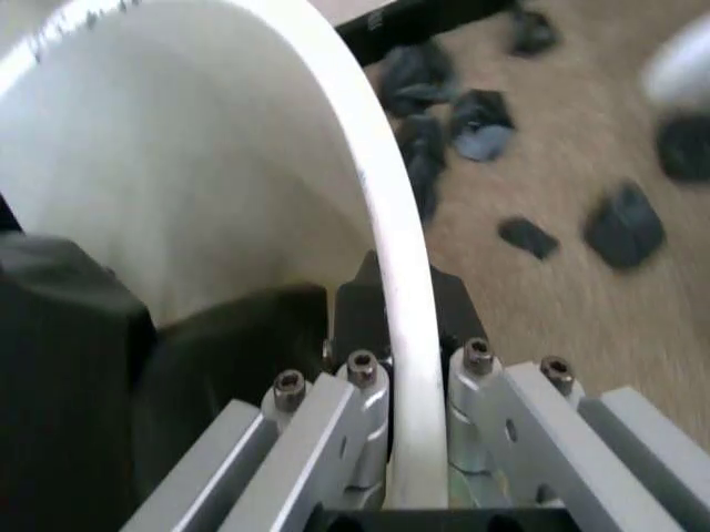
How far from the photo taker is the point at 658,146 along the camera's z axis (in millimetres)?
319

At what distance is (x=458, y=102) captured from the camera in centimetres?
38.3

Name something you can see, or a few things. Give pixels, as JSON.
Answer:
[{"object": "garbage bag", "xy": [67, 367]}]

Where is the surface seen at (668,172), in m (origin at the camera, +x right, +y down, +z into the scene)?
(0.280, -0.064, 0.313)

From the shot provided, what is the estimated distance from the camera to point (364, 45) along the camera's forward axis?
0.405m

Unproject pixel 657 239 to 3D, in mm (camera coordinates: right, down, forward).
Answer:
(259, -19, 300)

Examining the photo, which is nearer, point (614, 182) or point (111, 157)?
point (111, 157)

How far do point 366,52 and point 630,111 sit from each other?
26.6 centimetres

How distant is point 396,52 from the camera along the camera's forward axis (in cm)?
41.3

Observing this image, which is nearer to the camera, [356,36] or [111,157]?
[111,157]

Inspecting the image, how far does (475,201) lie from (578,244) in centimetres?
9.3

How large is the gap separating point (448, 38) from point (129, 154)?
0.350 m

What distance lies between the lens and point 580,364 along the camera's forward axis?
0.292 m

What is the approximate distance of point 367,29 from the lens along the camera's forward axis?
392 millimetres

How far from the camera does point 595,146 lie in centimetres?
33.1

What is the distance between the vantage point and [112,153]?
7.42 inches

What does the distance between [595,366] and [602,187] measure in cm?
12.2
